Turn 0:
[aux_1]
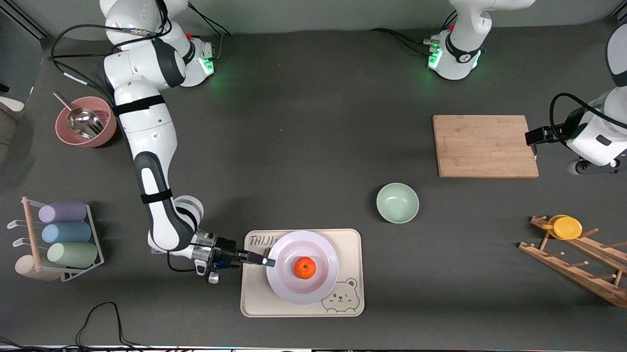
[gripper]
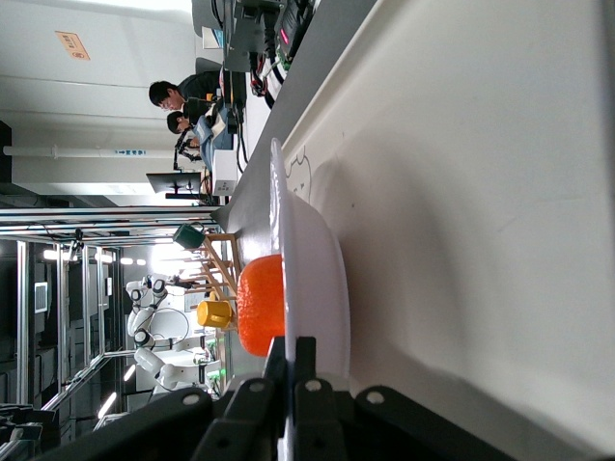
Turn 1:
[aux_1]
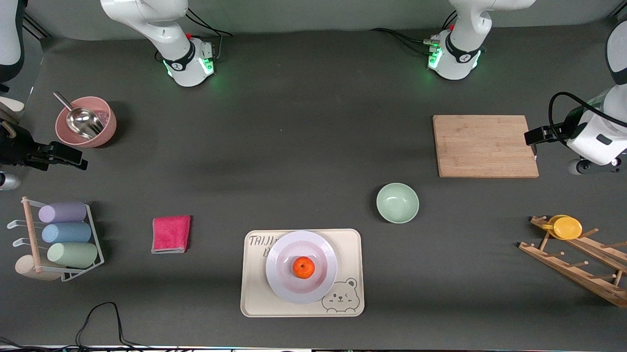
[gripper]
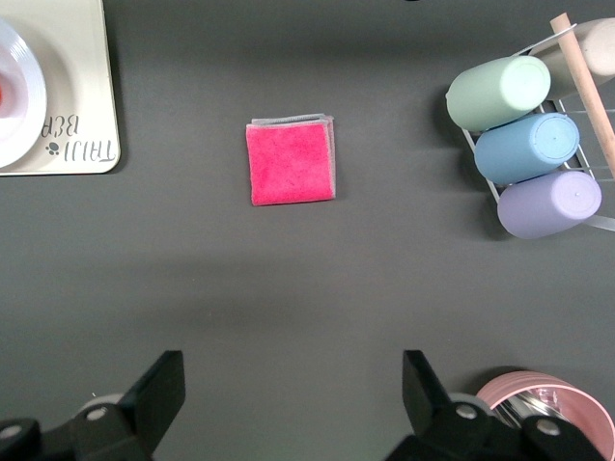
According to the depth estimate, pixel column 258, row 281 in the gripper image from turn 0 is 22 centimeters from the camera.
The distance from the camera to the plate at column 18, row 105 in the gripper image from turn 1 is 54 centimeters.
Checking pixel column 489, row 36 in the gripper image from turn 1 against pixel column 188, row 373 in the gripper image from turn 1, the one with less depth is pixel column 489, row 36 in the gripper image from turn 1.
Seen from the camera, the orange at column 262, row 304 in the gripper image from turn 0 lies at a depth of 21 centimeters.
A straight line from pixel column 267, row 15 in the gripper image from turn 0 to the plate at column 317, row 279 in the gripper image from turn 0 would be 38 centimeters long.
